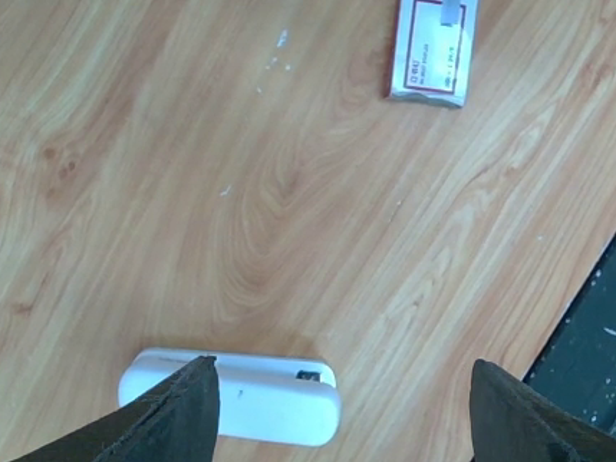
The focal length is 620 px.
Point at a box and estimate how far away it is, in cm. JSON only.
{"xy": [424, 38], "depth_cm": 30.4}
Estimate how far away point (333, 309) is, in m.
0.337
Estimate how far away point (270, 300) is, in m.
0.330
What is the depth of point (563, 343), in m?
0.361
